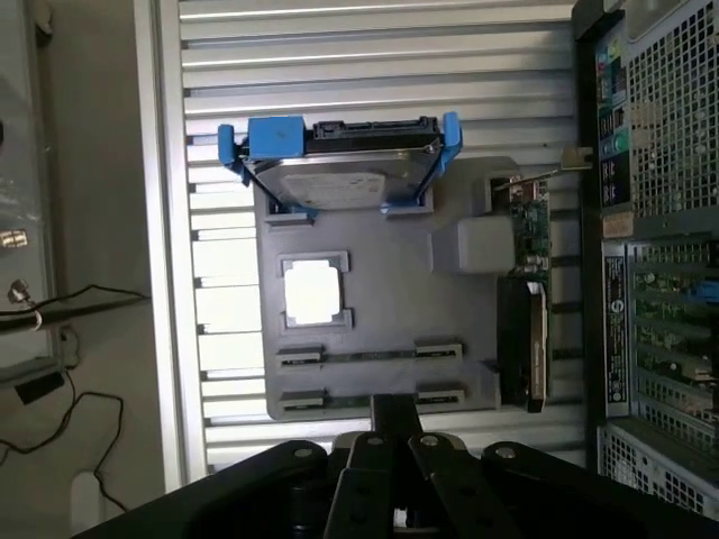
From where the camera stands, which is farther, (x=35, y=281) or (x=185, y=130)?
(x=35, y=281)

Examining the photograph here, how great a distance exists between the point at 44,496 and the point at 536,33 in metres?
1.60

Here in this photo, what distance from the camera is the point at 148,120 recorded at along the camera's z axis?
0.37 metres

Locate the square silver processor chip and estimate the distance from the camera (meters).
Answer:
(312, 292), 0.351 meters

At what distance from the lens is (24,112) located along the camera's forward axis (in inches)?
44.03

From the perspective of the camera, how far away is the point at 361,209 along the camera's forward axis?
363 mm

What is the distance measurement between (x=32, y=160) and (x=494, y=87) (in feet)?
3.98

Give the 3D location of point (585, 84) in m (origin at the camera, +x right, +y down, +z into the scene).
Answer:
(0.182, -0.152, 0.350)

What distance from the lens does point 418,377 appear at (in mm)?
364

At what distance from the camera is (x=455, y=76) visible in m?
0.37

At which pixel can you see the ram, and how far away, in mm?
(370, 355), 362 mm

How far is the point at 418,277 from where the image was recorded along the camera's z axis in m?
0.36

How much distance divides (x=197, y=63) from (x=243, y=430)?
31.6cm

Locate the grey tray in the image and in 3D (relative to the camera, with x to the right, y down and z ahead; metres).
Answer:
(382, 303), at (0.020, 0.024, 0.364)

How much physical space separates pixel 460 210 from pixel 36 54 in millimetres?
1364

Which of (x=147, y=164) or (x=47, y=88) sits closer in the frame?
(x=147, y=164)

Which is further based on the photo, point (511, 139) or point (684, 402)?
point (511, 139)

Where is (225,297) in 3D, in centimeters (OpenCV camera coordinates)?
(-11.3, 1.9, 37.3)

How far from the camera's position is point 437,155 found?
229mm

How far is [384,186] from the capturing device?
0.28m

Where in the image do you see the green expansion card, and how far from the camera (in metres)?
[526,230], 0.305 metres

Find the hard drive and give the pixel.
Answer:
(337,181)
